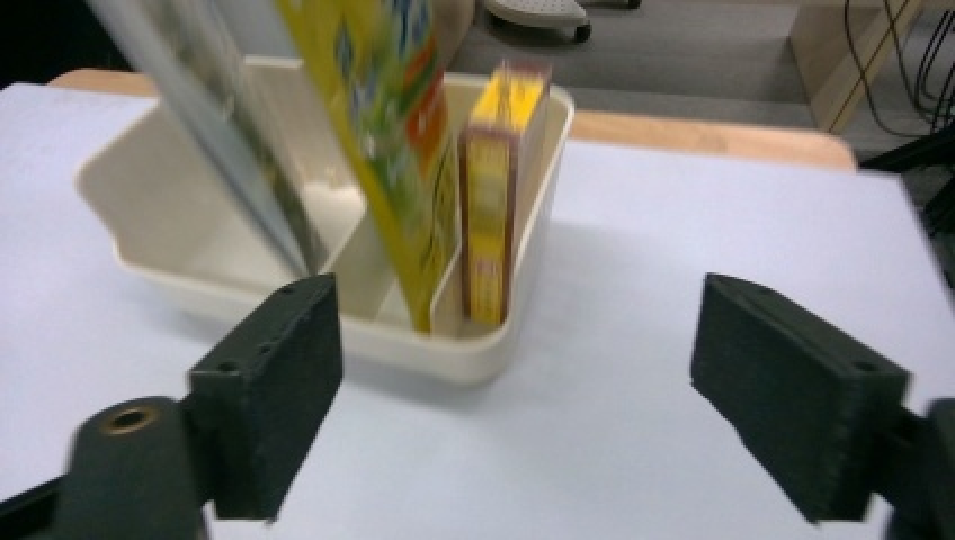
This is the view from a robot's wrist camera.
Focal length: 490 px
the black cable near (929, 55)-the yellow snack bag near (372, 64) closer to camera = The yellow snack bag.
